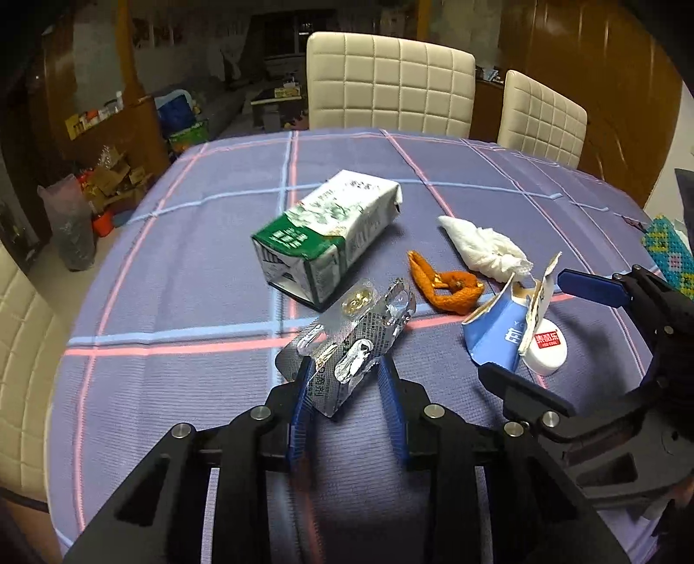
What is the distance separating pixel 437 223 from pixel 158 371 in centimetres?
24.4

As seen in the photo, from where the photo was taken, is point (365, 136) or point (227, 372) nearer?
point (227, 372)

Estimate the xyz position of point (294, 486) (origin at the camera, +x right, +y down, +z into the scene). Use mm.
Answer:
(-25, 89, 99)

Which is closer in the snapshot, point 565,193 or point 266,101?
point 565,193

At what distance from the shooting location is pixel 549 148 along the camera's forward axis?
53.9 centimetres

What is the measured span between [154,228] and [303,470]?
257 mm

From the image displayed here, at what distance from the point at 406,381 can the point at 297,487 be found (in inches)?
2.84

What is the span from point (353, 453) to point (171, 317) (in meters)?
0.14

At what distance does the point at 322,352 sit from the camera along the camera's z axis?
11.0cm

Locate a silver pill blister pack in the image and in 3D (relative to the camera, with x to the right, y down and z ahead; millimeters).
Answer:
(351, 342), at (2, 20, 112)

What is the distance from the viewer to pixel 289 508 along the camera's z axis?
3.59 inches

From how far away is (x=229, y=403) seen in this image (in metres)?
0.12

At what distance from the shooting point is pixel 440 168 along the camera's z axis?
0.30 m

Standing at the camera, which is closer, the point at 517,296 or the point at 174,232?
the point at 517,296

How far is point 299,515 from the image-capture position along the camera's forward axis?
90mm

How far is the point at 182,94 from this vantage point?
1565mm

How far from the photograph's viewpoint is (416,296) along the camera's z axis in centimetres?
17.1

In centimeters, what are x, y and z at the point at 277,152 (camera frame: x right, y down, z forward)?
(-9.4, -19.3, 31.7)
